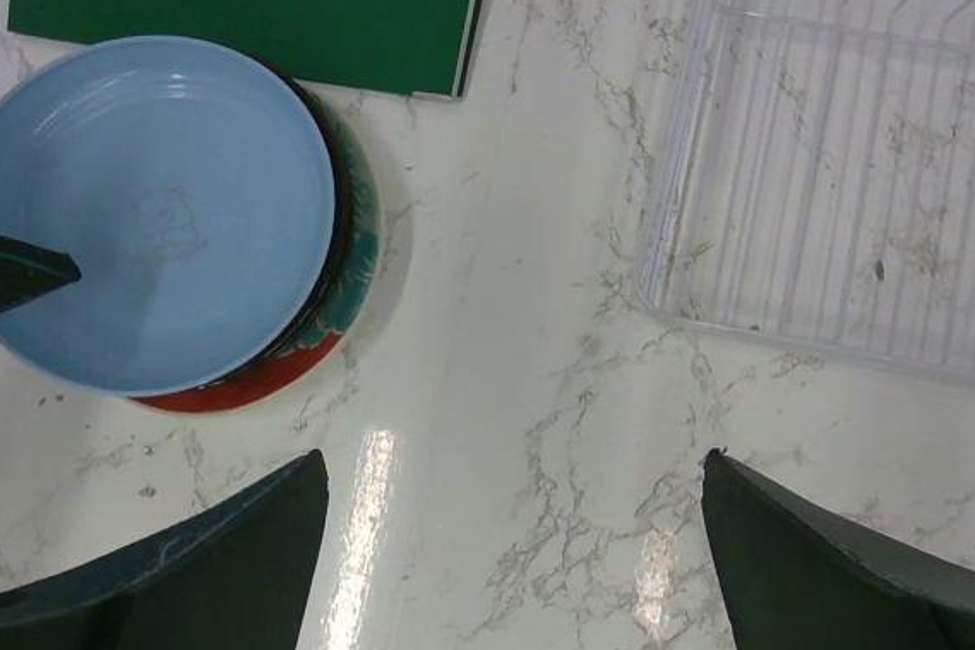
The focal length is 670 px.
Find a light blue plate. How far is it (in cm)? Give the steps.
Location: (156, 158)
Endpoints: (155, 38), (155, 393)
Apparent span = 393 - 38 = 355 px
True span ≈ 19.6 cm
Depth = focal length * true span / apparent span = 670 * 19.6 / 355 = 37.0 cm
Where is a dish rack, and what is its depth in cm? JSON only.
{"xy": [861, 198], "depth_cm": 39.7}
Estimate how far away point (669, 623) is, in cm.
37.6
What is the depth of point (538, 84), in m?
0.422
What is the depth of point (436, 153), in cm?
42.1
